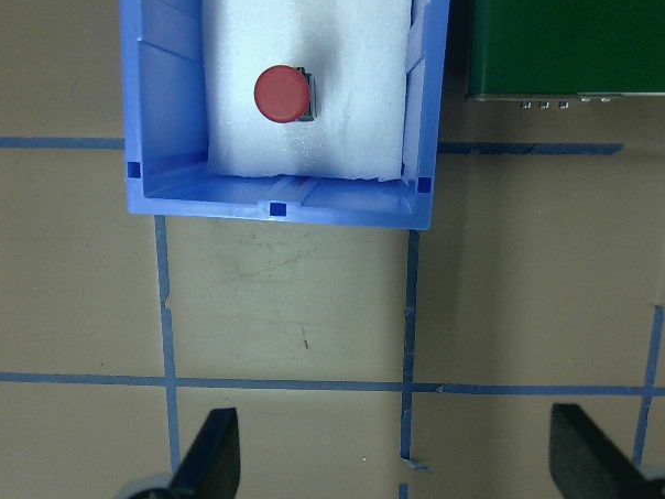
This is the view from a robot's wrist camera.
> to point at the red button how must the gripper move in left right and up down
Measure in millimeters.
60 mm left, 132 mm up
